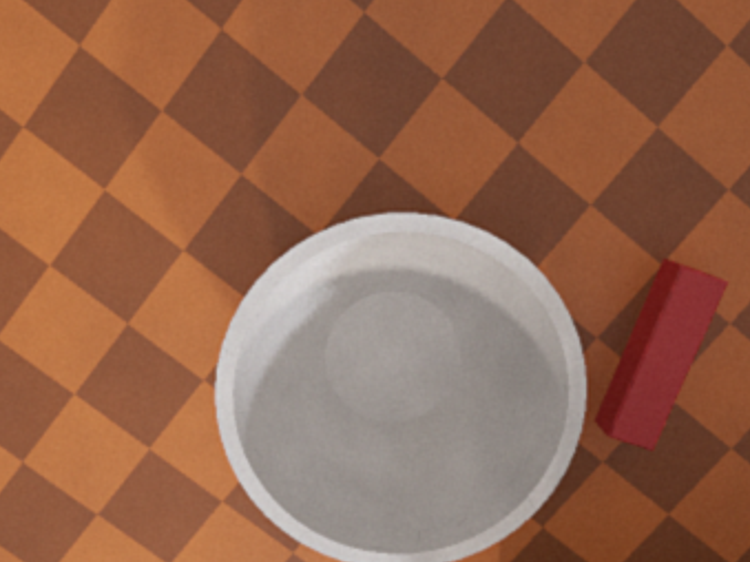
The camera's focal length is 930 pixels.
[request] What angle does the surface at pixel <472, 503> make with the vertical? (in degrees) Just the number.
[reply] 18
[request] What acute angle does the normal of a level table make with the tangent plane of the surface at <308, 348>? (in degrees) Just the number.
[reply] 42
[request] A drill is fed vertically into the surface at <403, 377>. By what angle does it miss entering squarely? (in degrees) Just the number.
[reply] 0
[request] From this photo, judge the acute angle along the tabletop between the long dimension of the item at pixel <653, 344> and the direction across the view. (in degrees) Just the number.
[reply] 71
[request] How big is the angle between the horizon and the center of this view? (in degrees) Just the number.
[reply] 80
